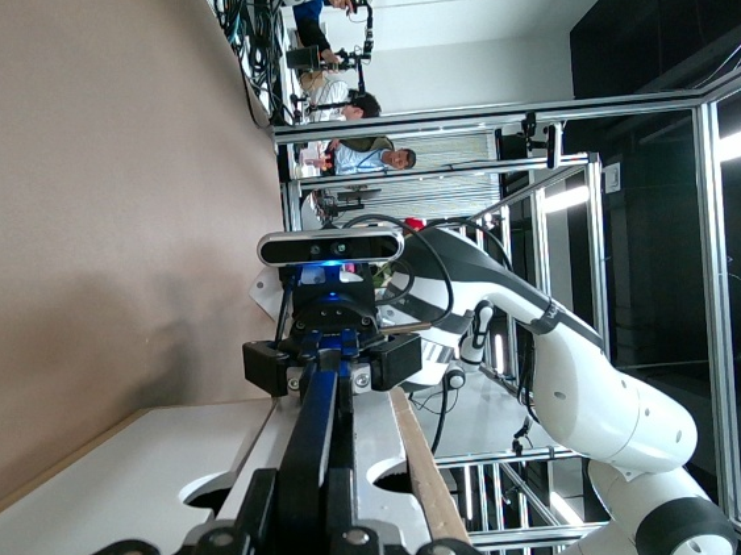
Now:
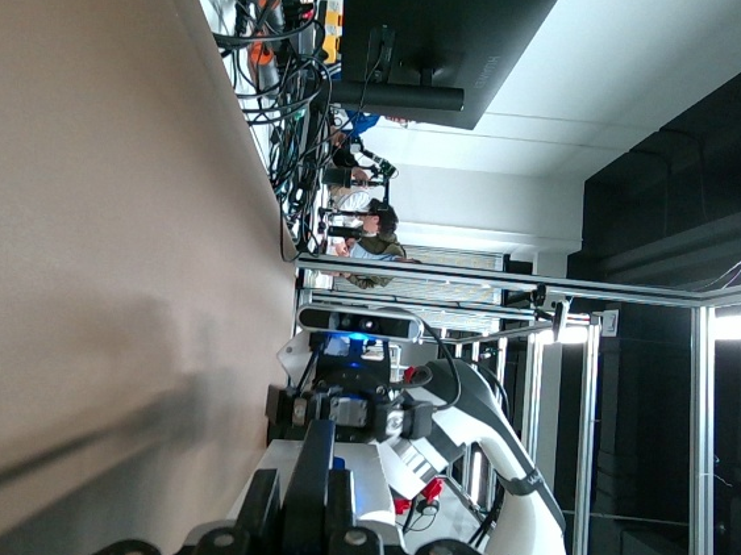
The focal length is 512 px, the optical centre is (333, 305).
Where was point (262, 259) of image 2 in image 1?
[228, 108]
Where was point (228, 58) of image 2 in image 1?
out of view
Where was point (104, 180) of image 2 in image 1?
out of view
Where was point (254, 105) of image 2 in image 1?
out of view
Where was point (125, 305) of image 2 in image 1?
[50, 47]
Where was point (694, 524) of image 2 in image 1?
[711, 326]
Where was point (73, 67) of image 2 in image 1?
out of view
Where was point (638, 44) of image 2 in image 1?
out of view
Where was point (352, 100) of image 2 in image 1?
out of view
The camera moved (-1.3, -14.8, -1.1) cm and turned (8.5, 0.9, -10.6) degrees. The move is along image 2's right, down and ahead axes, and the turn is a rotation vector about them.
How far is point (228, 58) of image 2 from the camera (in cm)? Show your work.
Same point in image 1: out of view, so can't triangulate
Estimated depth ≈ 56.9 cm
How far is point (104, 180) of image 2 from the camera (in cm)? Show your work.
Same point in image 1: out of view, so can't triangulate
Estimated depth ≈ 30.7 cm
